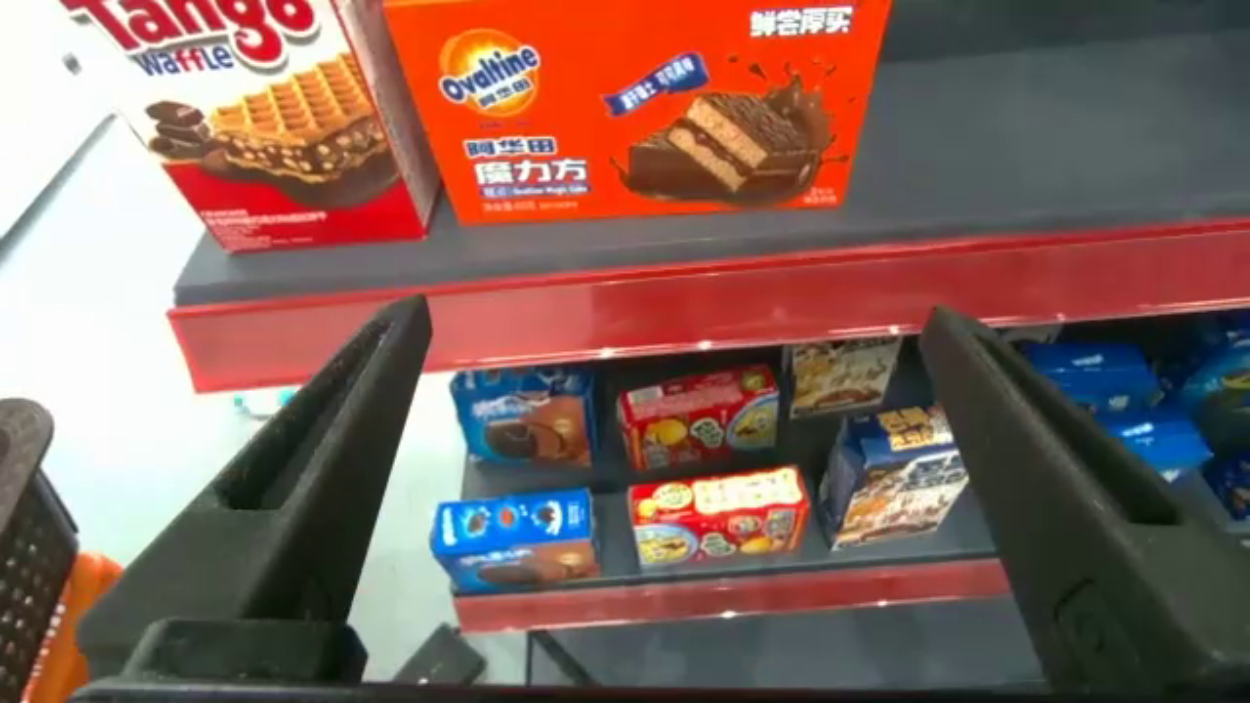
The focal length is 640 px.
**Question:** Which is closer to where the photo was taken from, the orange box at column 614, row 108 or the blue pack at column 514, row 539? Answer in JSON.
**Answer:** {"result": "orange box"}

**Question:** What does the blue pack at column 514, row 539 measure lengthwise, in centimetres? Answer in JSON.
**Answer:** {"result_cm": 12.1}

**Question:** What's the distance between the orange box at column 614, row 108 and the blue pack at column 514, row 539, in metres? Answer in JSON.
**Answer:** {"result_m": 0.340}

